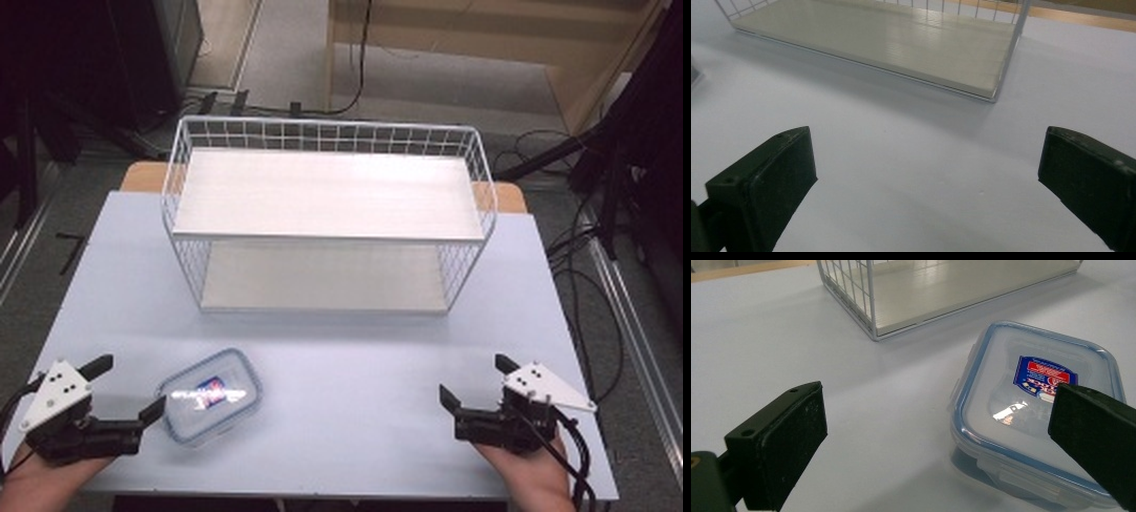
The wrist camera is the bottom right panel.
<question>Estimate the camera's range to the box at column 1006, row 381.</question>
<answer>Around 14.4 cm</answer>
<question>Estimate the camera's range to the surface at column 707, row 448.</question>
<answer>Around 15.6 cm</answer>
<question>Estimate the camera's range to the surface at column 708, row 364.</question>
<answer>Around 20.9 cm</answer>
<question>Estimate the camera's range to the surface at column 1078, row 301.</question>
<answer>Around 33.2 cm</answer>
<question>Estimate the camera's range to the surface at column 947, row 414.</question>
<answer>Around 18.7 cm</answer>
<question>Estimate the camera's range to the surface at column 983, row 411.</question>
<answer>Around 12.8 cm</answer>
